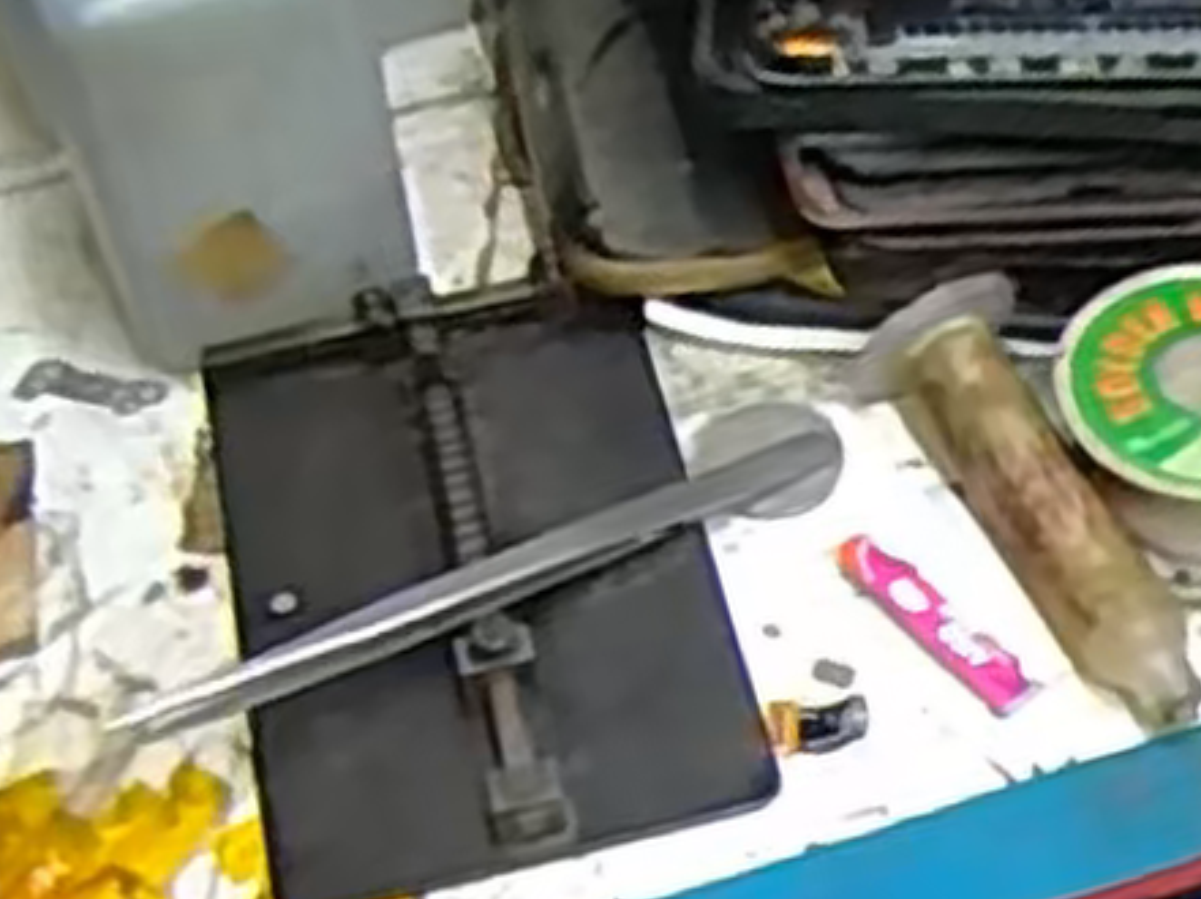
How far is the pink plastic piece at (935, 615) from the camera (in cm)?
35.9
